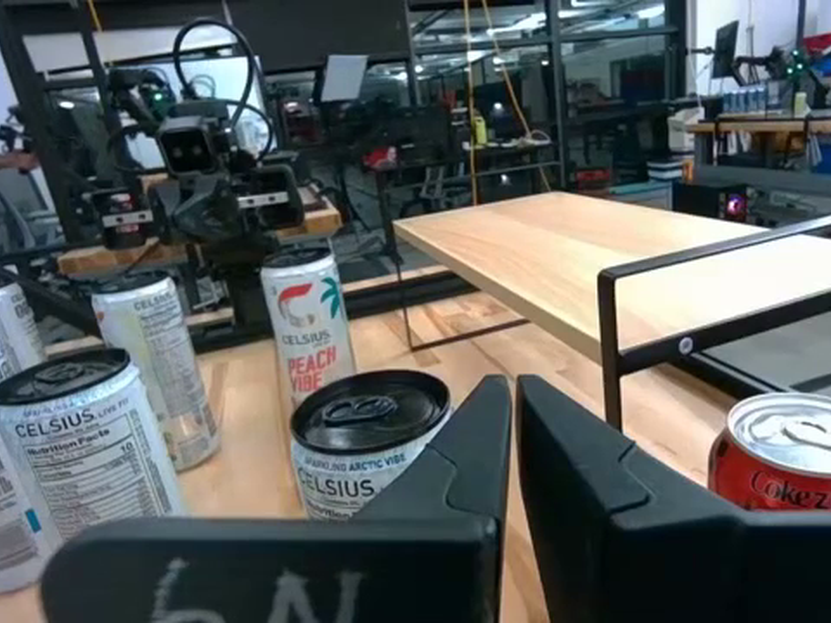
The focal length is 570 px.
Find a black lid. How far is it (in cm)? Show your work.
Position in the image: (376, 409)
Opposite edges: (291, 428), (449, 396)
Size in the image = √((449 − 291)² + (428 − 396)²) = 161 px
Real size ≈ 5.6 cm
Depth = focal length × real size ÷ size in the image = 570 × 5.6 ÷ 161 = 19.8 cm
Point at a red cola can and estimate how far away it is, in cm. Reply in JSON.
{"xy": [804, 452], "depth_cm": 19.8}
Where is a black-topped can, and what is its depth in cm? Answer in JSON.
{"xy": [77, 417], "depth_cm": 23.8}
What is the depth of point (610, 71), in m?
4.261
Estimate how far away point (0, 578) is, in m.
0.339
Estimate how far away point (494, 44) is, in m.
3.975
